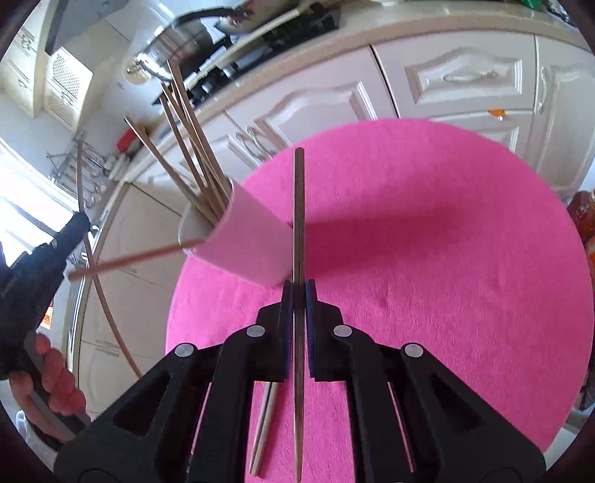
Tell me the distance from the viewpoint to the pink table near [446, 260].
(a) 85mm (b) 327mm (c) 166mm (d) 643mm
c

Camera distance of the cup near [242, 242]?
(a) 828mm (b) 400mm (c) 193mm
c

Let me check the distance from point [480, 253] to the pink table near [446, 260].
(a) 66mm (b) 33mm (c) 47mm (d) 92mm
b

Quick one: depth of point [146, 222]?
(a) 1028mm (b) 1897mm
a

What is the depth value of point [487, 182]?
(a) 168mm (b) 707mm (c) 1450mm (d) 345mm
a

Tell me if point [480, 253] is nearer to the camera than 60mm.
(a) Yes (b) No
b

In terms of depth, which comes first from the camera: point [337, 92] or point [326, 213]?
(a) point [326, 213] (b) point [337, 92]
a

